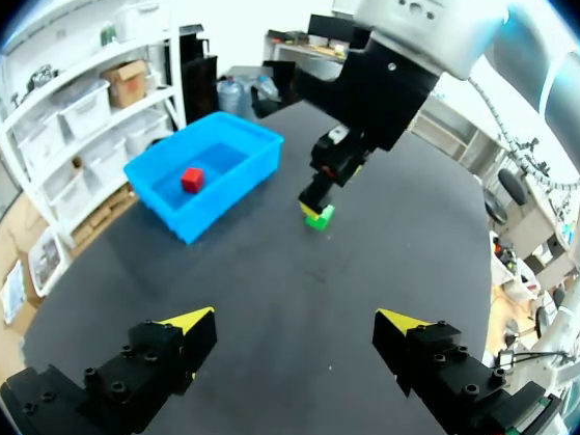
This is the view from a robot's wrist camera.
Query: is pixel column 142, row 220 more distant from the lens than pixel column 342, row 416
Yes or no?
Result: Yes
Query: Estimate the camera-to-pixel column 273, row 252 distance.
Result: 29.8 cm
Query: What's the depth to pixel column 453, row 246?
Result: 35.9 cm
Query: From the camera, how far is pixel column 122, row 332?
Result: 18.7 cm
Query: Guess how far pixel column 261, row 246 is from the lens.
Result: 30.2 cm
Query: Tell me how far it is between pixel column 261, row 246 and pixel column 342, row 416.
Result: 25.2 cm
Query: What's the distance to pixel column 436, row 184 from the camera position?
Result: 48.7 cm
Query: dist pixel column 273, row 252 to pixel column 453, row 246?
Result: 36.8 cm
